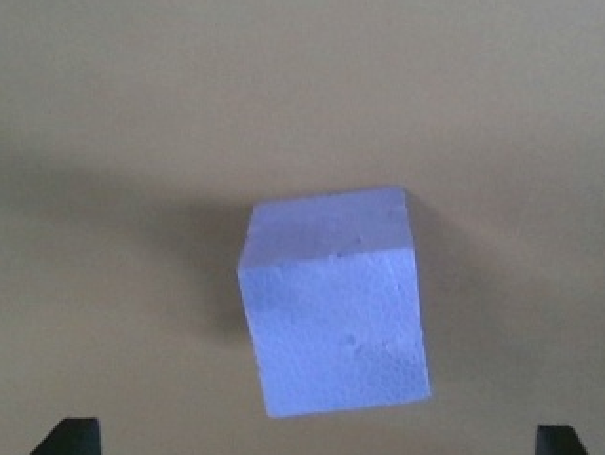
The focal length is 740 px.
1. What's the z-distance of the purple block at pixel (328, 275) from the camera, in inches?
9.4 inches
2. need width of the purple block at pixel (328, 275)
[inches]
2.2 inches
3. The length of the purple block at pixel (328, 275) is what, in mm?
79 millimeters
